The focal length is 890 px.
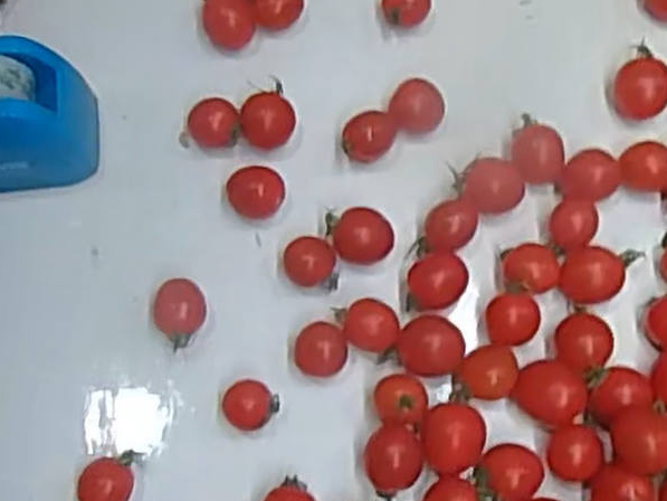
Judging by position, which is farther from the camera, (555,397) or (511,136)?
(511,136)

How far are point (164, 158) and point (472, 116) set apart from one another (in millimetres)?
173

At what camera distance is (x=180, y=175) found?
0.49 meters

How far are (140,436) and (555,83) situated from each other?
29.9 cm

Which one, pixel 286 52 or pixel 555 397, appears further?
pixel 286 52

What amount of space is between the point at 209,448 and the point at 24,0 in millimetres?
295

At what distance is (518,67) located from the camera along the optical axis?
518 millimetres

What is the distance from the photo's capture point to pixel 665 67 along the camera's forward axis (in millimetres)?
493

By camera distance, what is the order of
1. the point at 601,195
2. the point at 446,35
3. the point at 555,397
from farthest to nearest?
the point at 446,35 → the point at 601,195 → the point at 555,397

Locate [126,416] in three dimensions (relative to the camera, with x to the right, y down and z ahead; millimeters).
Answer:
(-105, 85, 448)

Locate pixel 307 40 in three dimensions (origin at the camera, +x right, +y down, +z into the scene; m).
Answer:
(-0.015, -0.124, 0.525)

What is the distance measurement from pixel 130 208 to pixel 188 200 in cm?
3.3

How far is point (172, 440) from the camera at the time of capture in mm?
446

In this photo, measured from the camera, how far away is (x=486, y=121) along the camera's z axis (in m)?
0.50

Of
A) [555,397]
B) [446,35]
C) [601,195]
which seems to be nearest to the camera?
[555,397]

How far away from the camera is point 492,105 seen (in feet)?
1.65

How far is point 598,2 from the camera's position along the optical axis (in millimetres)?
530

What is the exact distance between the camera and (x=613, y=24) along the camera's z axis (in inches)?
20.71

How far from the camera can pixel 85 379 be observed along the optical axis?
1.486 feet

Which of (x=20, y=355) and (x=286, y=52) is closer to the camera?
(x=20, y=355)

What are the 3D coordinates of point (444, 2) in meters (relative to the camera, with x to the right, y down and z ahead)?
(0.065, -0.146, 0.529)

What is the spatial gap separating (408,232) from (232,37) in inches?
5.97

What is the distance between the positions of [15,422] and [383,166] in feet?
0.78
